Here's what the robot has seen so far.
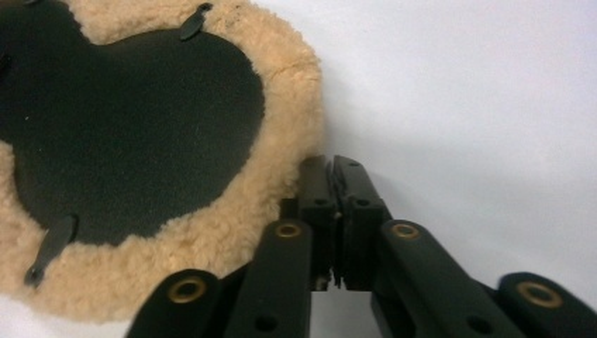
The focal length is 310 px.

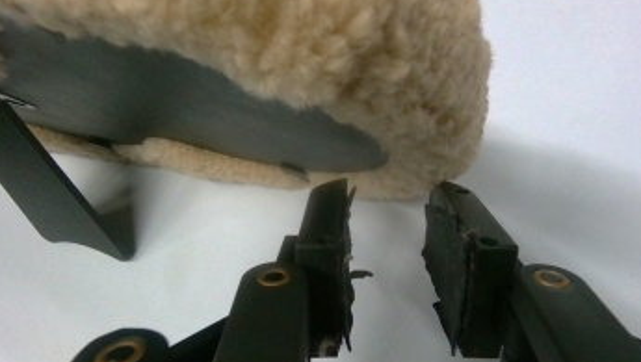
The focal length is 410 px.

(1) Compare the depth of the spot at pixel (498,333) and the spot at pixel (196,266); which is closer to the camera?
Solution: The spot at pixel (498,333) is closer to the camera.
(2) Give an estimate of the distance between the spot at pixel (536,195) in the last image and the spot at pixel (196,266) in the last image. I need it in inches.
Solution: They're about 5.0 inches apart.
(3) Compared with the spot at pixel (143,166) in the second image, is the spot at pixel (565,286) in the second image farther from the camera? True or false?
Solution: False.
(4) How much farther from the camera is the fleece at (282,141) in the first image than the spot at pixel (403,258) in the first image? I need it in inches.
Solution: 1.3 inches farther.
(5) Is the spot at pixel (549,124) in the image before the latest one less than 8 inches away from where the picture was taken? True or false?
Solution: True.
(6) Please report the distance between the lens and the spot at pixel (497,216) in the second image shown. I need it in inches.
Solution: Depth: 5.2 inches.
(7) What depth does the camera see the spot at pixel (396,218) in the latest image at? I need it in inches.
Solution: It's about 5.6 inches away.
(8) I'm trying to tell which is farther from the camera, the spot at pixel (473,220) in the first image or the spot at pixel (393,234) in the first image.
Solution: The spot at pixel (473,220) in the first image sits farther back.
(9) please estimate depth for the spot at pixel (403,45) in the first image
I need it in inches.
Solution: About 5.8 inches.
